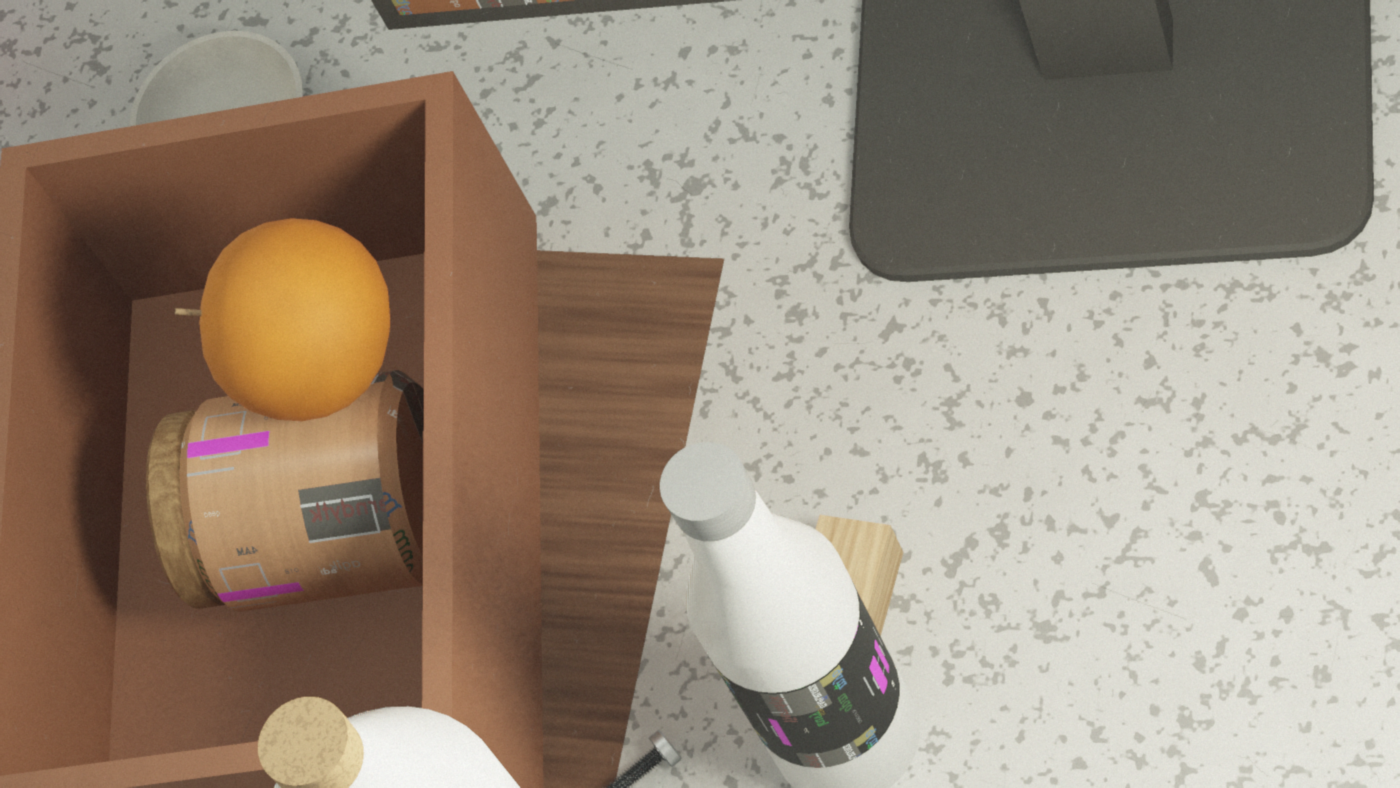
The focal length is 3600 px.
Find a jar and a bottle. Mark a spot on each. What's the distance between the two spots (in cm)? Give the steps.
Jar: pixel (290, 500), depth ≈ 144.6 cm
Bottle: pixel (788, 631), depth ≈ 129.0 cm
Gap across the image ≈ 20.1 cm
Depth gap = 144.6 − 129.0 = 15.6 cm
Distance = √(gap across the image² + depth gap²) = √(20.1² + 15.6²) = 25.4 cm
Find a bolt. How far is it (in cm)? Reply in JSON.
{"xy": [648, 761], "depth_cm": 143.7}
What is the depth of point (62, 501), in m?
1.500
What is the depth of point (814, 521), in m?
1.480
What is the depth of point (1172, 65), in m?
1.525
